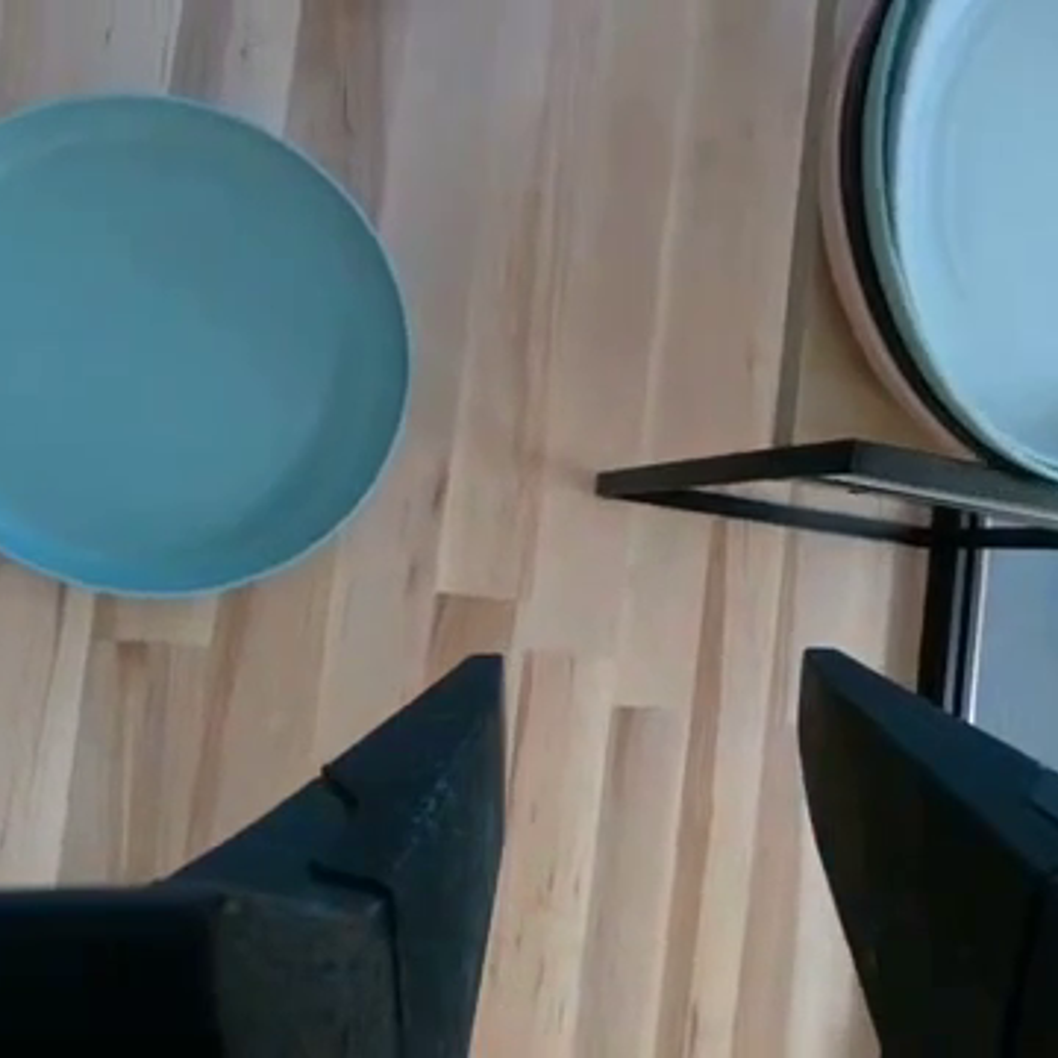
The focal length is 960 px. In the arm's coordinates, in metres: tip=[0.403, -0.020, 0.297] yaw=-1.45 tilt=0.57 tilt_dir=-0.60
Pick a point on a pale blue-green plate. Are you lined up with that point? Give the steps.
Pale blue-green plate: at (136, 336)
Spot straight below the gripper: (306, 610)
Error right in the image ~ -0.067 m
Error up in the image ~ 0.106 m
Image right, in the arm's axes = (cos(yaw), sin(yaw)) = (cos(-1.45), sin(-1.45)) = (0.121, -0.993)
Image up, in the arm's axes = (-sin(yaw), cos(yaw)) = (0.993, 0.121)
Move = error right * image right + error up * image up = -0.067 * (0.121, -0.993) + 0.106 * (0.993, 0.121) = (0.097, 0.079) m
Target = tip + move = (0.403, -0.020) + (0.097, 0.079) = (0.500, 0.059) m
Length of the move = sqrt(0.097**2 + 0.079**2) = 0.125 m
Lined up (within 0.02 m)? 0.125 >= 0.02, so no
